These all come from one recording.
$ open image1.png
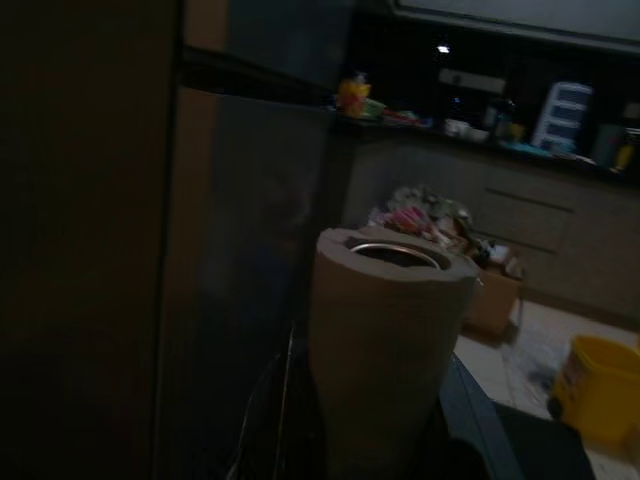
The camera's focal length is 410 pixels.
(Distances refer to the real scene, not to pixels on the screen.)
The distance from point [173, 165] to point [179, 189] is 2.8cm.
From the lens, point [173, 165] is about 44.7cm away.
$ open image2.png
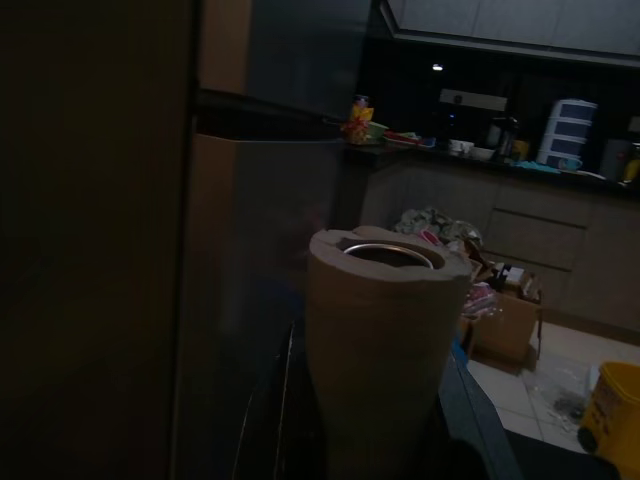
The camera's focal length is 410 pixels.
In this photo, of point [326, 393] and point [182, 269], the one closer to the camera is point [326, 393].
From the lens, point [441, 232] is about 178.2cm away.
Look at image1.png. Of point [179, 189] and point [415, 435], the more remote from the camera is point [179, 189].
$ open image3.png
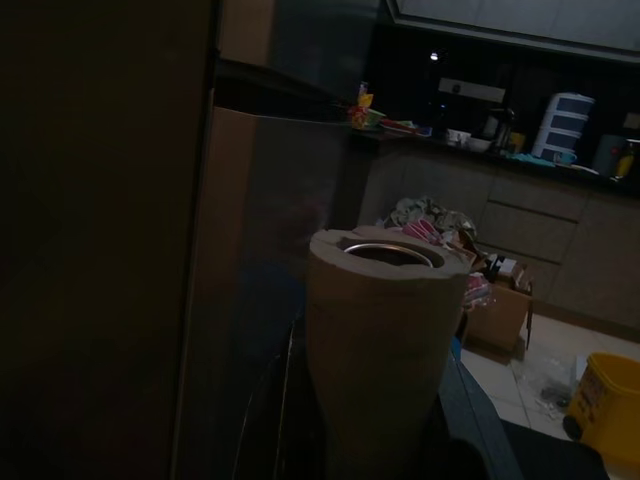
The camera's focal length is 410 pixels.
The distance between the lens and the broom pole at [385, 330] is 5.9cm.
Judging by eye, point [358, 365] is 6.1cm from the camera.
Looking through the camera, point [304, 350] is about 7.0cm away.
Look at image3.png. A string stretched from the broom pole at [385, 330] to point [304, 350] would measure 1.8cm.
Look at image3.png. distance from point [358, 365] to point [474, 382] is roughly 2.6cm
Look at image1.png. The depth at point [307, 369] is 7.2cm.
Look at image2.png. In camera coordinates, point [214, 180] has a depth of 40.0cm.
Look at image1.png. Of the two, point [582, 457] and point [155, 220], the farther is point [582, 457].
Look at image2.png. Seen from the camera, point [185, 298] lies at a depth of 43.3cm.
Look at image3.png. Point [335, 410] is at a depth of 6.5cm.
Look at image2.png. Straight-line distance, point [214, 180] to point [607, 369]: 128.8cm.
